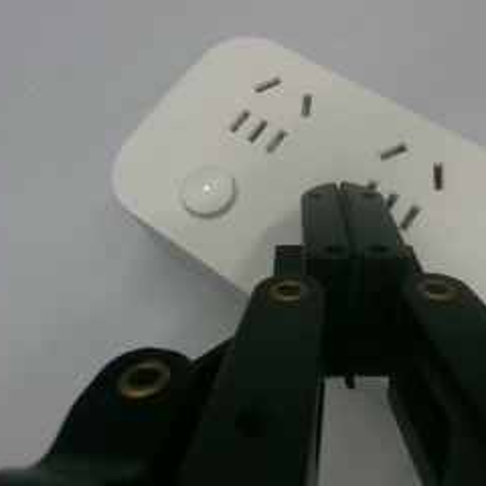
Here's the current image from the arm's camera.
Estimate the round white button located at (209, 191)'s real width, not how big it looks in the image. (Unit: m) Format: JSON Answer: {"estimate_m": 0.014}
Tell me how far into the scene the round white button located at (209, 191) sits, measured from the camera. (Unit: m) Format: JSON Answer: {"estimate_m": 0.118}
